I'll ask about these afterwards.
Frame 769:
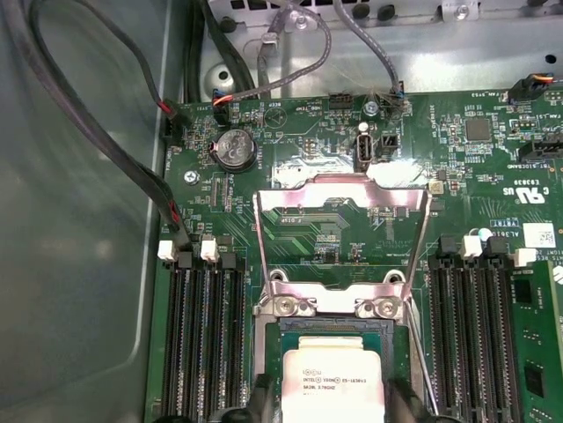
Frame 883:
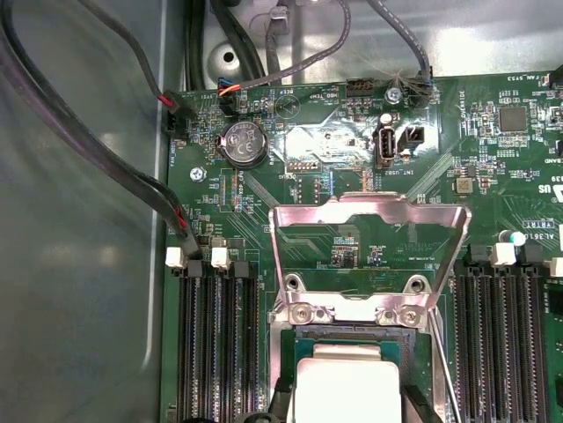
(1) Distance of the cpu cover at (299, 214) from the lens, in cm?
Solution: 11.0cm.
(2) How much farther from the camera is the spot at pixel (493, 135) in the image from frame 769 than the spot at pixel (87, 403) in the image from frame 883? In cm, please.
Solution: 5.1cm.
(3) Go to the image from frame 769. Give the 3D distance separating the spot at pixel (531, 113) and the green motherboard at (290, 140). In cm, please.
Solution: 12.1cm.
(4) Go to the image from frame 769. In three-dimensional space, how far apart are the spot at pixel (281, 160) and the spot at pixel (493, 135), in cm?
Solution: 10.7cm.
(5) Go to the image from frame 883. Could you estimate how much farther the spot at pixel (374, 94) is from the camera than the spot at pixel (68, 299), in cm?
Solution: 5.3cm.
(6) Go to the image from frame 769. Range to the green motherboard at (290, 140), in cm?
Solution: 18.3cm.
